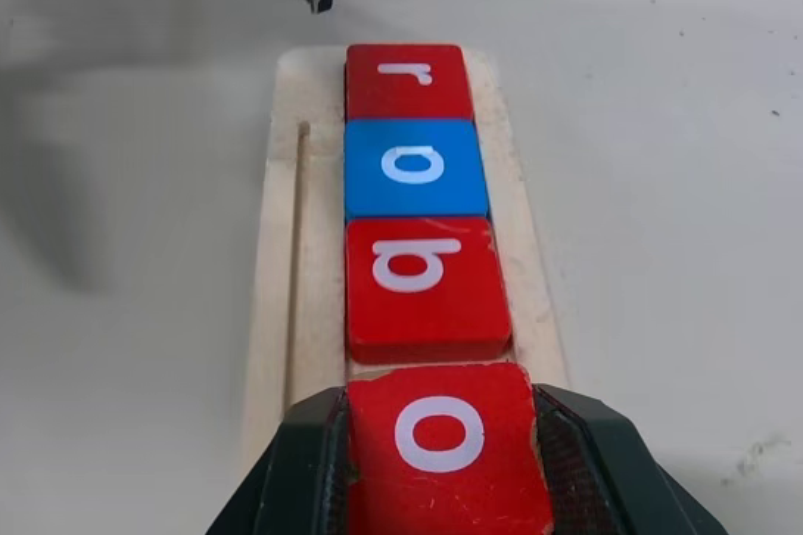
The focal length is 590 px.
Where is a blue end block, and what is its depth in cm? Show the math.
Position in the image: (408, 168)
Edges: (346, 169), (483, 166)
Span in the image = sqrt((483 - 346)^2 + (169 - 166)^2) = 137 px
Actual span: about 3.1 cm
Distance = focal length * actual span / span in the image = 590 * 3.1 / 137 = 13.4 cm
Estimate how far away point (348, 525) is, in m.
0.083
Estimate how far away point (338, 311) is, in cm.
11.6
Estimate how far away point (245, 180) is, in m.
0.142
